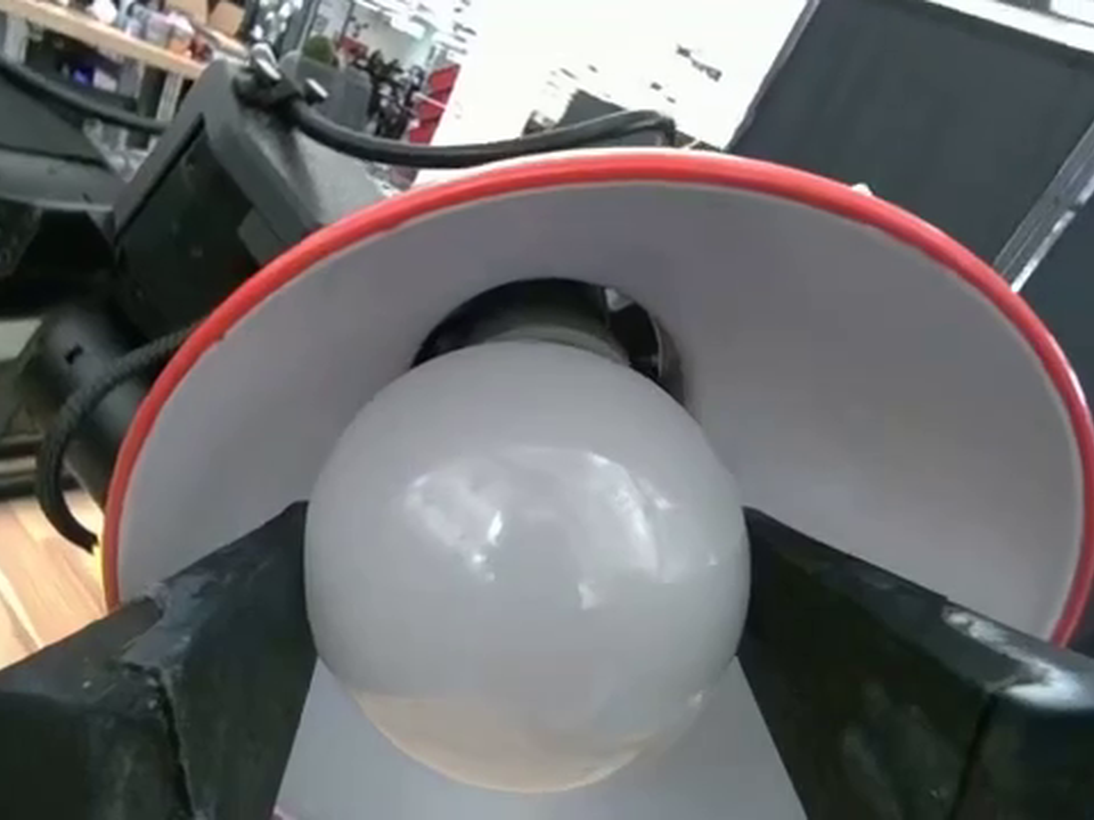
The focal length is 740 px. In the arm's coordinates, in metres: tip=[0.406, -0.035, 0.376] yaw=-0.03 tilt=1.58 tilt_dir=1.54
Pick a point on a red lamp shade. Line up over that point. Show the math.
Red lamp shade: at (903, 363)
Where the gripper would land: (526, 539)
Offset right in the image ≈ 0.038 m
Offset up in the image ≈ 0.002 m
Image right, in the arm's axes = (cos(yaw), sin(yaw)) = (cos(-0.03), sin(-0.03)) = (1.000, -0.030)
Image up, in the arm's axes = (-sin(yaw), cos(yaw)) = (0.030, 1.000)
Move = offset right × image right + offset up × image up = 0.038 × (1.000, -0.030) + 0.002 × (0.030, 1.000) = (0.038, 0.001) m
New position = tip + move = (0.406, -0.035) + (0.038, 0.001) = (0.444, -0.034) m
Length of the move = √(0.038² + 0.001²) = 0.038 m
Lined up before moving (within 0.02 m)? 0.038 ≥ 0.02, so no
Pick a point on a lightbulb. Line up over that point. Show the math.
Lightbulb: at (520, 577)
Where the gripper would land: (526, 539)
Offset right in the image ≈ -0.007 m
Offset up in the image ≈ -0.026 m
Image right, in the arm's axes = (cos(yaw), sin(yaw)) = (cos(-0.03), sin(-0.03)) = (1.000, -0.030)
Image up, in the arm's axes = (-sin(yaw), cos(yaw)) = (0.030, 1.000)
Move = offset right × image right + offset up × image up = -0.007 × (1.000, -0.030) + (-0.026) × (0.030, 1.000) = (-0.008, -0.026) m
New position = tip + move = (0.406, -0.035) + (-0.008, -0.026) = (0.398, -0.061) m
Length of the move = √((-0.008)² + (-0.026)²) = 0.027 m
Lined up before moving (within 0.02 m)? 0.027 ≥ 0.02, so no
